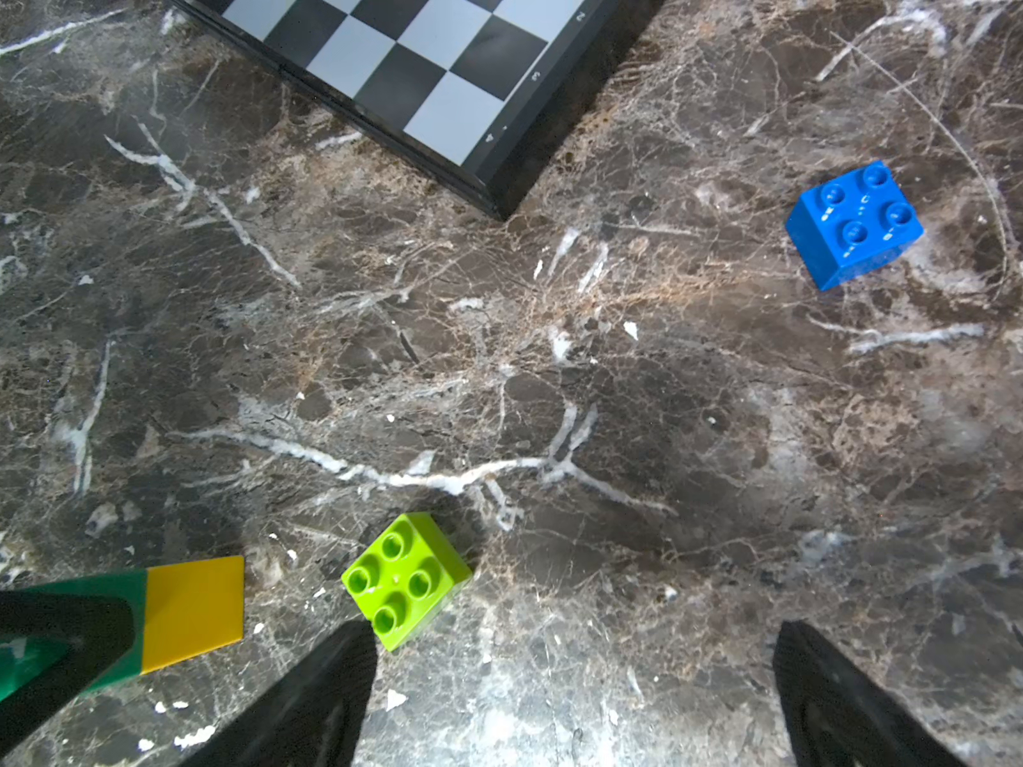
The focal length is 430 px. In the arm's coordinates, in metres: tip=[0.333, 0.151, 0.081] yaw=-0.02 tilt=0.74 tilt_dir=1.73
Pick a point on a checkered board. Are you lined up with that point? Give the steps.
Checkered board: at (396, 59)
Going straight down, the gripper lands at: (604, 588)
Error right in the image ≈ -0.087 m
Error up in the image ≈ 0.208 m
Image right, in the arm's axes = (cos(yaw), sin(yaw)) = (cos(-0.02), sin(-0.02)) = (1.000, -0.020)
Image up, in the arm's axes = (-sin(yaw), cos(yaw)) = (0.020, 1.000)
Move = error right · image right + error up · image up = -0.087 · (1.000, -0.020) + 0.208 · (0.020, 1.000) = (-0.083, 0.210) m
Target = tip + move = (0.333, 0.151) + (-0.083, 0.210) = (0.250, 0.361) m
Distance to move = √((-0.083)² + 0.210²) = 0.226 m
Lined up (within 0.02 m)? 0.226 ≥ 0.02, so no
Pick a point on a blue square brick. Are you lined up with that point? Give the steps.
Blue square brick: at (853, 225)
Going straight down, the gripper lands at: (604, 588)
Error right in the image ≈ 0.095 m
Error up in the image ≈ 0.121 m
Image right, in the arm's axes = (cos(yaw), sin(yaw)) = (cos(-0.02), sin(-0.02)) = (1.000, -0.020)
Image up, in the arm's axes = (-sin(yaw), cos(yaw)) = (0.020, 1.000)
Move = error right · image right + error up · image up = 0.095 · (1.000, -0.020) + 0.121 · (0.020, 1.000) = (0.097, 0.119) m
Target = tip + move = (0.333, 0.151) + (0.097, 0.119) = (0.430, 0.270) m
Distance to move = √(0.097² + 0.119²) = 0.154 m
Lined up (within 0.02 m)? 0.154 ≥ 0.02, so no
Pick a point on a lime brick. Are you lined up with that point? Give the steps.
Lime brick: at (406, 581)
Going straight down, the gripper lands at: (604, 588)
Error right in the image ≈ -0.068 m
Error up in the image ≈ 0.004 m
Image right, in the arm's axes = (cos(yaw), sin(yaw)) = (cos(-0.02), sin(-0.02)) = (1.000, -0.020)
Image up, in the arm's axes = (-sin(yaw), cos(yaw)) = (0.020, 1.000)
Move = error right · image right + error up · image up = -0.068 · (1.000, -0.020) + 0.004 · (0.020, 1.000) = (-0.068, 0.005) m
Target = tip + move = (0.333, 0.151) + (-0.068, 0.005) = (0.265, 0.156) m
Distance to move = √((-0.068)² + 0.005²) = 0.068 m
Lined up (within 0.02 m)? 0.068 ≥ 0.02, so no
